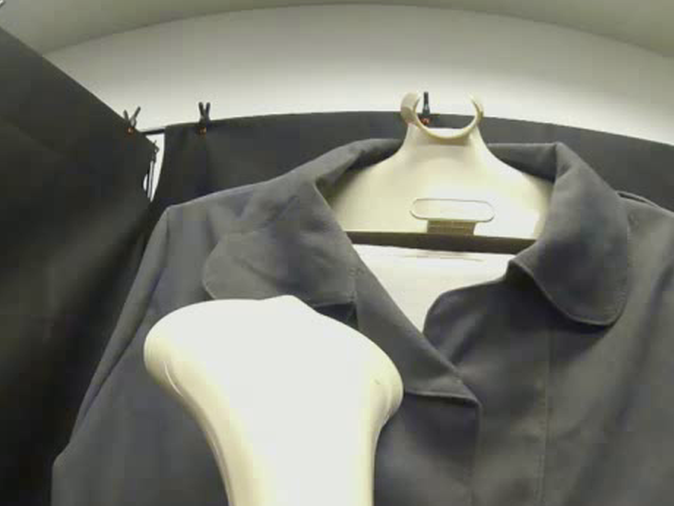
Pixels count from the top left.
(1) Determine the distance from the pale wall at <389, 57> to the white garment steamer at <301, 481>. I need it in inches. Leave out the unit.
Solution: 80.4
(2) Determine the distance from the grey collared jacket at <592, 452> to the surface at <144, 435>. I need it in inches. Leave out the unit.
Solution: 9.3
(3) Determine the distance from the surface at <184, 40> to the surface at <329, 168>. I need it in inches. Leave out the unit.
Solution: 89.8
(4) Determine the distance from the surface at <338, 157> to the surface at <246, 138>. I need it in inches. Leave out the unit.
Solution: 43.6
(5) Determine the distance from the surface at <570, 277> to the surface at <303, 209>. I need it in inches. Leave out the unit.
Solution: 6.2
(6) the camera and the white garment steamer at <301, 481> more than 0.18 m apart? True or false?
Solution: false
